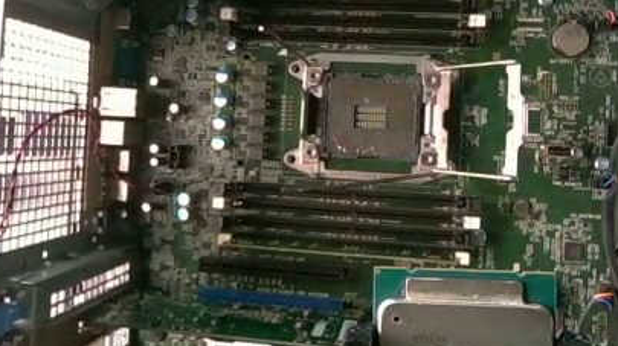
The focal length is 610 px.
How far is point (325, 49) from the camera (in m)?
0.372
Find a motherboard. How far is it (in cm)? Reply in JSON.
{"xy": [351, 125], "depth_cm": 36.6}
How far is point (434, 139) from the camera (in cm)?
35.2
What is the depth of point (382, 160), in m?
0.363
